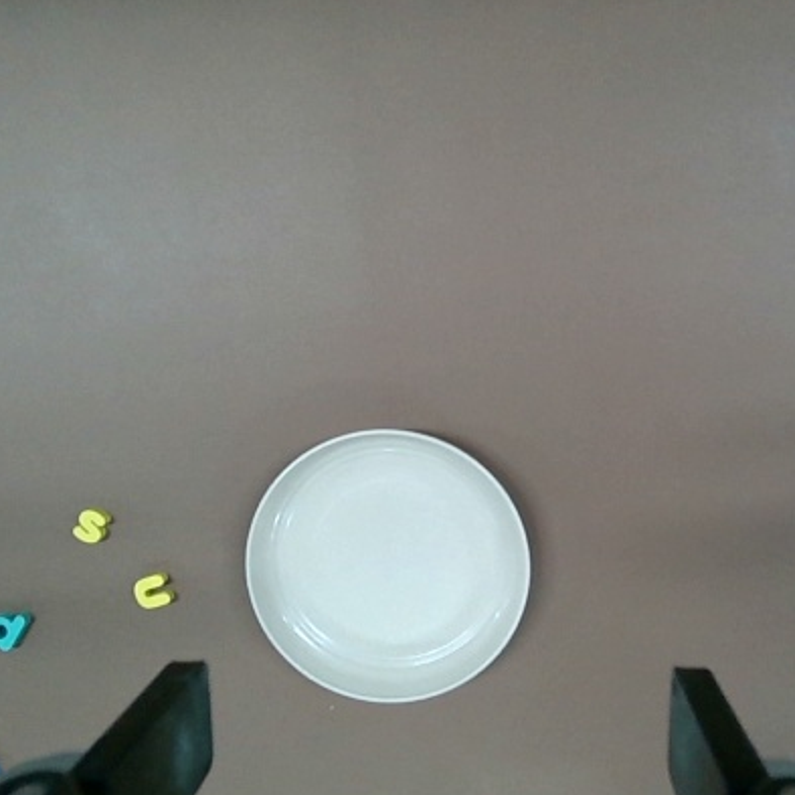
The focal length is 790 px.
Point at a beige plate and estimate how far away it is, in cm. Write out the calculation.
Pixel: (387, 565)
Edges: (245, 566), (531, 566)
Size in the image = 531 - 245 = 286 px
True size ≈ 19.9 cm
Depth = focal length * true size / size in the image = 790 * 19.9 / 286 = 55.0 cm
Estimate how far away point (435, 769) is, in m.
0.590
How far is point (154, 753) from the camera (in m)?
0.125
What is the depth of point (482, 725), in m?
0.584
